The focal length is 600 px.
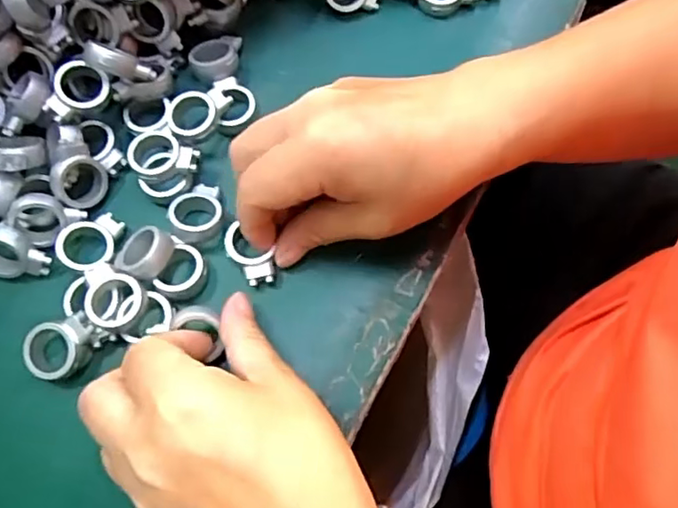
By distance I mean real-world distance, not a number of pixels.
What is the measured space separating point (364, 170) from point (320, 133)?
2.3 centimetres

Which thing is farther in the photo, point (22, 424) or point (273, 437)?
point (22, 424)

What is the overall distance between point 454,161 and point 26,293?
0.21 meters

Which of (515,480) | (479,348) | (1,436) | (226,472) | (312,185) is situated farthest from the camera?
(479,348)

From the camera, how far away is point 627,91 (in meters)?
0.26

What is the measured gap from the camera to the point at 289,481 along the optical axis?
0.20 meters

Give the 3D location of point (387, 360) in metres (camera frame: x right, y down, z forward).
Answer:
(0.022, 0.049, 0.274)

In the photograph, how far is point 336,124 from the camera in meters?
0.23

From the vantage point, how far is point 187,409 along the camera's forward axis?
0.20m

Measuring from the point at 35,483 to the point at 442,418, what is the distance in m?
0.25

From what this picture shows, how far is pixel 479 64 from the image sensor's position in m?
0.27

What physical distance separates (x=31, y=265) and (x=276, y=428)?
0.520ft

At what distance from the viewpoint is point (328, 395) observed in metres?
0.27

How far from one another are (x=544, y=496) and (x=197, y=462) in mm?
206

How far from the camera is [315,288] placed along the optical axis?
288 mm

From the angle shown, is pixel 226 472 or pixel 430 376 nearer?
pixel 226 472

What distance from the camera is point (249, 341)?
0.827 ft

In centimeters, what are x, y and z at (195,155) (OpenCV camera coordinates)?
(-7.1, -4.8, 29.5)

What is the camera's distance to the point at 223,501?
0.659 ft

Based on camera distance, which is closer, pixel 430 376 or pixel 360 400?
pixel 360 400

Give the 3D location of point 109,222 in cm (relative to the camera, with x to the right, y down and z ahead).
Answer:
(-11.3, -1.6, 29.4)

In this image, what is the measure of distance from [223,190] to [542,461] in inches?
8.77

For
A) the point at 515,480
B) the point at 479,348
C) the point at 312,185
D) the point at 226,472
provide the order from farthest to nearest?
the point at 479,348
the point at 515,480
the point at 312,185
the point at 226,472
